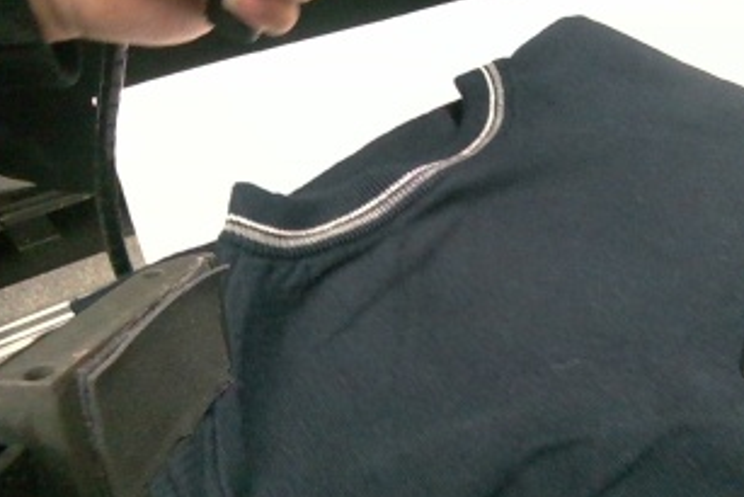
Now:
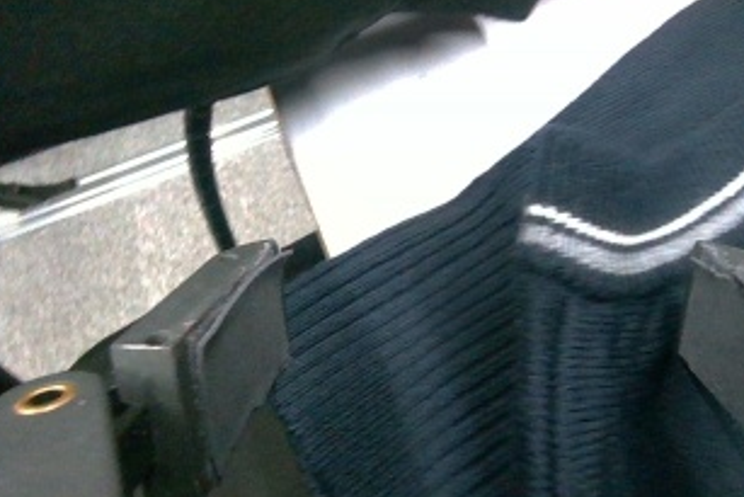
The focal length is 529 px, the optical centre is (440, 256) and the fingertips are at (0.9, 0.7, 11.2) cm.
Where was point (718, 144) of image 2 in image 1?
[351, 193]
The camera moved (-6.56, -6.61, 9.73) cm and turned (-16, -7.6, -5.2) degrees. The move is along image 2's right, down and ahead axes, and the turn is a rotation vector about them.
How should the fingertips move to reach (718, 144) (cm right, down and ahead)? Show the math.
Match in image 1: (351, 193)
Lens distortion: small
With the camera's turn undone = (351, 193) rotated by (16, 7.6, 5.2) degrees = (432, 30)
Disparity in x = 432 - 718 = -286 px
Pixels from centre = 432 - 440 = -8 px
Depth = (focal length * move right - pixels from centre * move ahead) / disparity = (529 * (-6.56) - (-8) * 9.73) / (-286) = (-3470.24 - (-77.84)) / (-286) = -3392.4 / (-286) = 11.9 cm
Right of the camera = (x - centre x) * depth / focal length = (718 - 440) * 11.9 / 529 = 6.3 cm
Down from the camera = (y - centre y) * depth / focal length = (144 - 256) * 11.9 / 529 = -2.5 cm
Offset = (right, down, depth) - fingertips = (6.3, -2.5, 11.9) - (0.9, 0.7, 11.2) = (5.4, -3.2, 0.7) cm
Is that point where the fingertips would close? no
